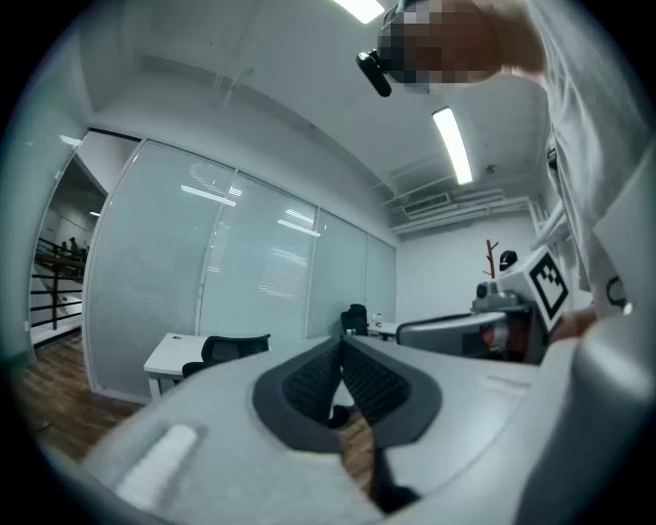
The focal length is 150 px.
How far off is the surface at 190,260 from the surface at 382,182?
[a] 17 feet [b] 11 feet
[b] 11 feet
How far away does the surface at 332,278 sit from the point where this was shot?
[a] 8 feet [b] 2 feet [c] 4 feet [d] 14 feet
[a] 8 feet
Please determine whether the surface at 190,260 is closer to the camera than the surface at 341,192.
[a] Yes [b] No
[a] Yes
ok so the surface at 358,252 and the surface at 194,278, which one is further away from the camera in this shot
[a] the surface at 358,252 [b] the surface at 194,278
[a] the surface at 358,252
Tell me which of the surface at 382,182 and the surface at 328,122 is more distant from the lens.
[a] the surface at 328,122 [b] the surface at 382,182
[b] the surface at 382,182
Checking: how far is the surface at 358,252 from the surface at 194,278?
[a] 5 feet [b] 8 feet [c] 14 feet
[b] 8 feet
